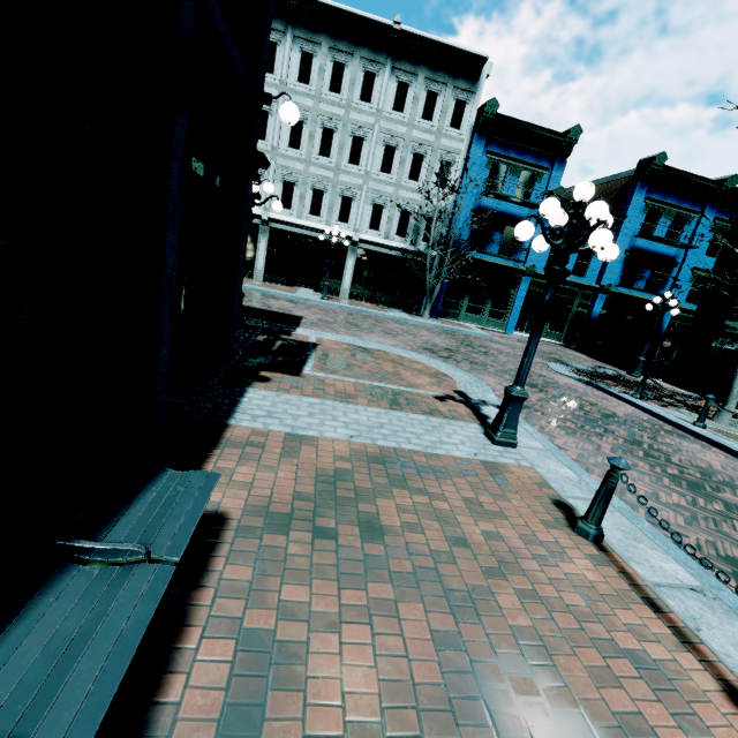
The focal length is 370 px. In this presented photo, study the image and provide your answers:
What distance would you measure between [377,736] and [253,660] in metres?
0.73

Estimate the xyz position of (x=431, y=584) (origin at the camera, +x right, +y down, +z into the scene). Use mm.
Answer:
(469, 1604, 2752)

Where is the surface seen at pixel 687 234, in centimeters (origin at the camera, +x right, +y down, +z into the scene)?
(1972, -831, 2283)

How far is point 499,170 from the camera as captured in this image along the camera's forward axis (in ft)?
67.8

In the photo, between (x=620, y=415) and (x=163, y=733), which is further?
(x=620, y=415)

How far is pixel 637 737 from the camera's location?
2.04 metres

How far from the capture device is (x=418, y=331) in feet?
53.3

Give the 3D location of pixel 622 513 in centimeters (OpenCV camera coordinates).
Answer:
(296, 169, 432)

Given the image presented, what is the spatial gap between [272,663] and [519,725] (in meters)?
1.36

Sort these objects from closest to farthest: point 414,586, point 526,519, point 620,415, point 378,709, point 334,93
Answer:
point 378,709 → point 414,586 → point 526,519 → point 620,415 → point 334,93

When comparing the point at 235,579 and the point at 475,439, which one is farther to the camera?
the point at 475,439

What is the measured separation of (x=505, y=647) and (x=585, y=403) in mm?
9095

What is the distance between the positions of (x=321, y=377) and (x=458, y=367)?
5.37m

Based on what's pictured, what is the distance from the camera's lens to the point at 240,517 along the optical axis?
118 inches

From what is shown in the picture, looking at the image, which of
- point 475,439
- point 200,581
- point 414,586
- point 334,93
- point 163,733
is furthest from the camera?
point 334,93

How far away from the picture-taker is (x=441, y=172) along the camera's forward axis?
20.2 metres

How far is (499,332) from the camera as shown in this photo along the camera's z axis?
77.5 ft

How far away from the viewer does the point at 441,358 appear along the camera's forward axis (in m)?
11.7

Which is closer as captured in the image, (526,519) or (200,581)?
(200,581)

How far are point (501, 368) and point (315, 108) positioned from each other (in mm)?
16577

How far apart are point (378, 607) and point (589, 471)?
15.2 ft

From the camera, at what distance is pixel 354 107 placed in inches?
754

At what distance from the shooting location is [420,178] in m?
20.6
